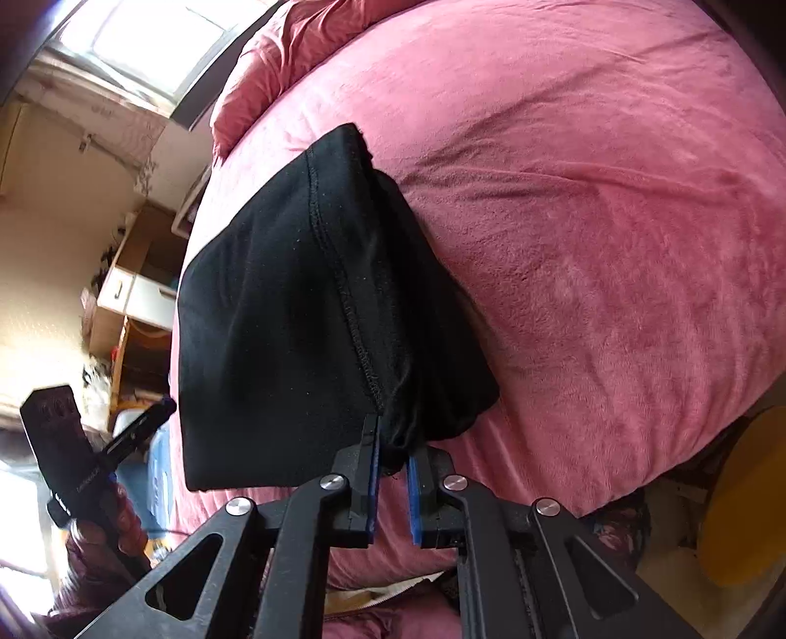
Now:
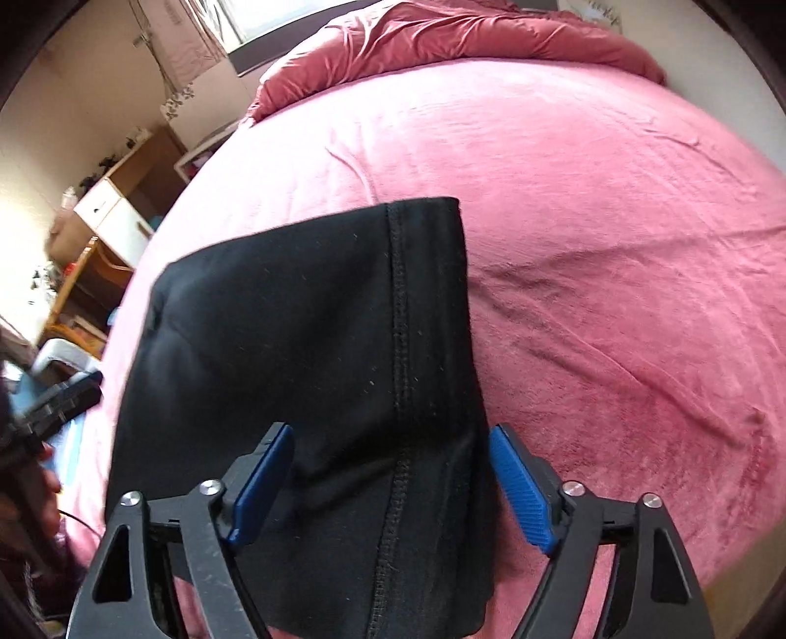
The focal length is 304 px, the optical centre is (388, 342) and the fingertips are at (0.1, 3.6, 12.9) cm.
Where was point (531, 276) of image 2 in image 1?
[453, 151]
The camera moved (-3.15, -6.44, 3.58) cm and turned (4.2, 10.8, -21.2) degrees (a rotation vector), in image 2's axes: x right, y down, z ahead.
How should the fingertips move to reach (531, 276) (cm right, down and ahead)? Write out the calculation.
Same point in image 1: (453, 151)
Lens distortion: too large to triangulate
Depth by eye ≈ 17.2 cm
Right of the camera ≈ 9.0 cm
Down from the camera ≈ -4.1 cm
Offset = (right, down, depth) - fingertips = (9.0, -4.1, 17.2) - (0.1, 3.6, 12.9) = (8.9, -7.7, 4.3) cm
If I closed now, would that point be between the fingertips? no
